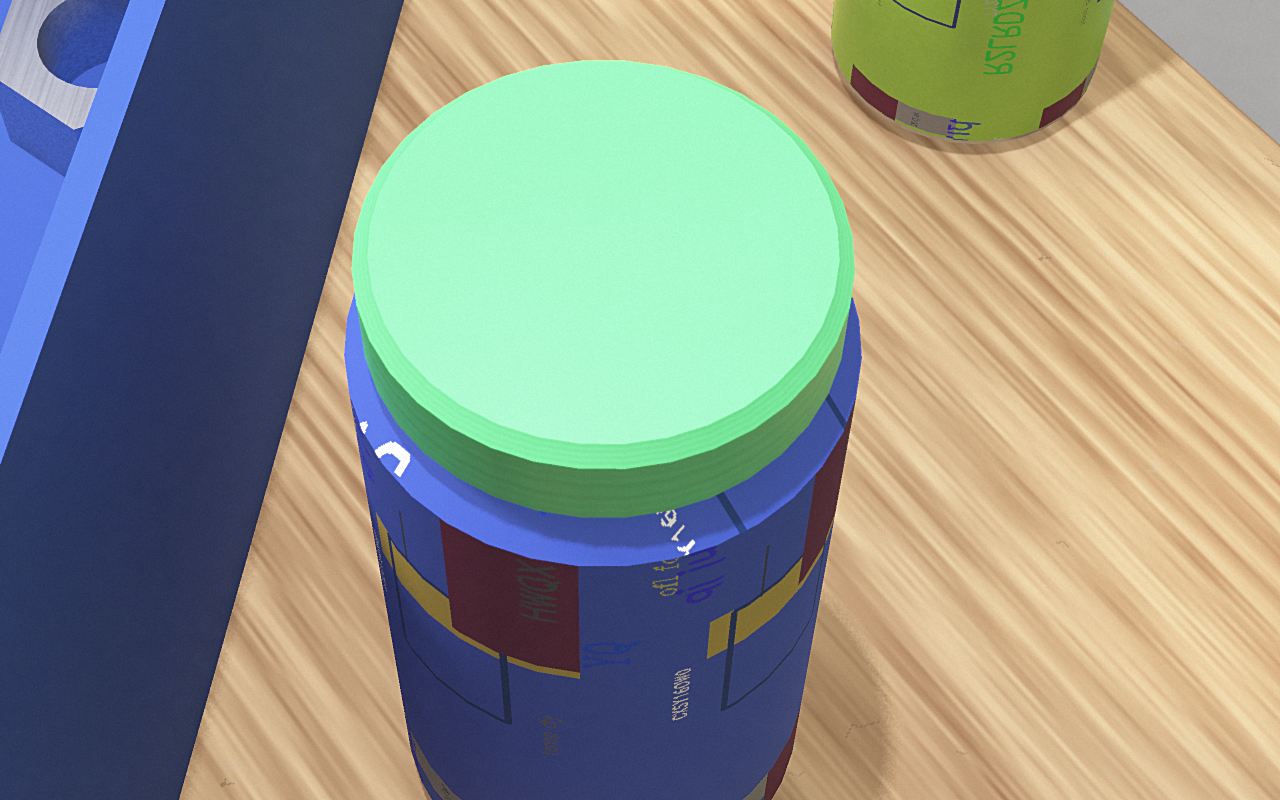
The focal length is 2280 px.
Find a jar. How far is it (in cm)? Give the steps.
Position in the image: (602, 431)
Opposite edges: (356, 430), (849, 430)
Apparent size = 849 - 356 = 493 px
Real size ≈ 5.9 cm
Distance from the camera = focal length * real size / apparent size = 2280 * 5.9 / 493 = 27.3 cm
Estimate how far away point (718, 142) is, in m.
0.273
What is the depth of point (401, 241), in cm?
26.4
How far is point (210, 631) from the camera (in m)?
0.375
